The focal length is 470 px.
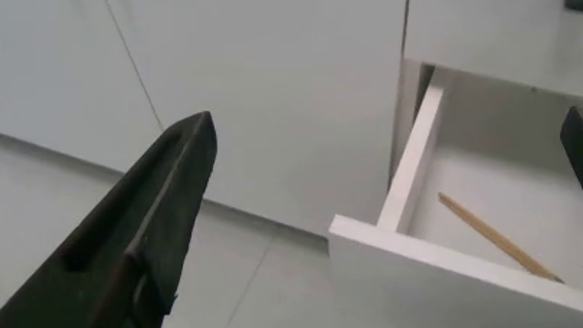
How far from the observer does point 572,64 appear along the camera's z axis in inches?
16.18

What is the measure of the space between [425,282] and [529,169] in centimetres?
32.5

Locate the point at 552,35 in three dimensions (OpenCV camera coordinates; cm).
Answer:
(24.0, -11.9, 40.0)

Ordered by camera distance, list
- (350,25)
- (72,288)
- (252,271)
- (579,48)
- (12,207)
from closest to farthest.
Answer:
(72,288) → (579,48) → (350,25) → (252,271) → (12,207)

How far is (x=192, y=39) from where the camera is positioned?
60.2 cm

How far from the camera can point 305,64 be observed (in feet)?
1.82

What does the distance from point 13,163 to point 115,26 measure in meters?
0.66

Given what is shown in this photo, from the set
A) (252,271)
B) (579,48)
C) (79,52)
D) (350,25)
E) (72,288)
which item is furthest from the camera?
(252,271)

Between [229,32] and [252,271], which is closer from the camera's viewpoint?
[229,32]

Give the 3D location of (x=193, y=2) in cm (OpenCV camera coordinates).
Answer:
(-11.2, -18.8, 55.5)

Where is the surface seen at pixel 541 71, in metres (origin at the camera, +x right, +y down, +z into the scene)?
(0.246, -0.092, 0.429)

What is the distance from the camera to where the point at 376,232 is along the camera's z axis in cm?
36.3

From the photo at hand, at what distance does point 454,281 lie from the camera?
34.7 centimetres

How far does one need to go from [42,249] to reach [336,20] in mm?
808

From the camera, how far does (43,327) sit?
2.89 inches

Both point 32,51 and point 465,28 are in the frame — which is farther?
point 32,51

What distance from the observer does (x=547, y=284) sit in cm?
32.3

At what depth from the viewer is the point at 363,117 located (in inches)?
22.87

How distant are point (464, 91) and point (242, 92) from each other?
33.4 centimetres

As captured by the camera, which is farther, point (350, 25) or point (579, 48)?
point (350, 25)

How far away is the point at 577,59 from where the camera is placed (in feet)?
1.33

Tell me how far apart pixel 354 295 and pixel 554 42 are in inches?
11.79

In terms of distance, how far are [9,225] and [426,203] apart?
885mm
